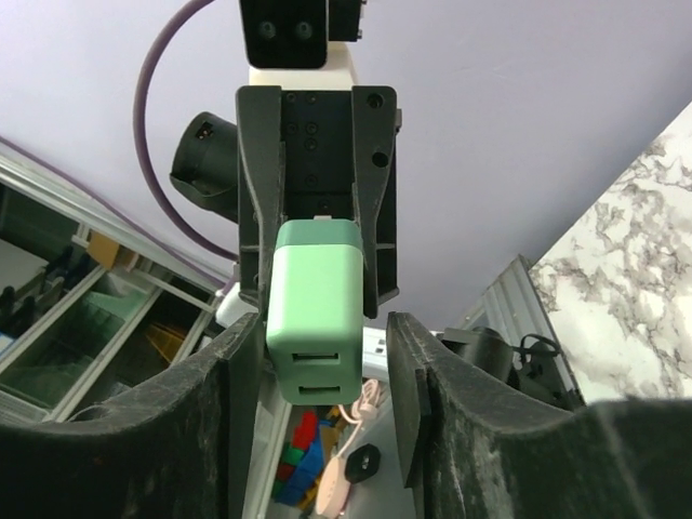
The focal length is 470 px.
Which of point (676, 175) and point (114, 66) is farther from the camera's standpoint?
point (114, 66)

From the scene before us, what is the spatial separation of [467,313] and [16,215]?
8.965ft

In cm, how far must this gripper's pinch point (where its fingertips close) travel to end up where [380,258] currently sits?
8.1

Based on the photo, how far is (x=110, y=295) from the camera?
2.629 metres

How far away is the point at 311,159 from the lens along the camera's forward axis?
9.08 inches

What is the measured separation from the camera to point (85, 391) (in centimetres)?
213.7

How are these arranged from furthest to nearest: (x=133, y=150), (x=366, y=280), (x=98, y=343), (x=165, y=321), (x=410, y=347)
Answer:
1. (x=165, y=321)
2. (x=98, y=343)
3. (x=133, y=150)
4. (x=366, y=280)
5. (x=410, y=347)

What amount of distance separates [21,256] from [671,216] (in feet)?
10.028

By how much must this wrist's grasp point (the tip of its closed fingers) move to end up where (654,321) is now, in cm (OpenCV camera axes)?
(30.8, 4.2, 30.3)

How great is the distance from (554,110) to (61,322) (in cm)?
248.6

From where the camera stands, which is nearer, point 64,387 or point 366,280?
point 366,280

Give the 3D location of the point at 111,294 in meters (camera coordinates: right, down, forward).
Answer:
(-1.317, 0.199, 2.633)

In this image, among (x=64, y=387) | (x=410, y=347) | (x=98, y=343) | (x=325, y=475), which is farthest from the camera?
(x=98, y=343)

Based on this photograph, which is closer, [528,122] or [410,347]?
[410,347]

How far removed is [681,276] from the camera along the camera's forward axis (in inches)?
17.73

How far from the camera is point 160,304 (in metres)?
2.719

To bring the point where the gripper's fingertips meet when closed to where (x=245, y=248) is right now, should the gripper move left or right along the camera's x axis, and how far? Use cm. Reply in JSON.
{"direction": "left", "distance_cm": 4.1}

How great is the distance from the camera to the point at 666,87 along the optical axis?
595 mm

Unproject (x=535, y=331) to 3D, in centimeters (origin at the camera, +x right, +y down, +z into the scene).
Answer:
(25.0, 9.5, 61.2)

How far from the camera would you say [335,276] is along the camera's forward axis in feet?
0.423

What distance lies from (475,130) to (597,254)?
0.231 meters

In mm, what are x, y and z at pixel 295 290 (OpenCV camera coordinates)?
(-13, 8, 126)

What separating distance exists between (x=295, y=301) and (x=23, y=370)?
2.506 m

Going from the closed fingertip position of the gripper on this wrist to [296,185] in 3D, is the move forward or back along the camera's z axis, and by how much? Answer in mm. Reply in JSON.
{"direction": "forward", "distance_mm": 82}

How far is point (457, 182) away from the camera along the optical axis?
69.2 cm

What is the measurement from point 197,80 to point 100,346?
7.103 feet

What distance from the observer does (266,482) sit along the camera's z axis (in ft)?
7.353
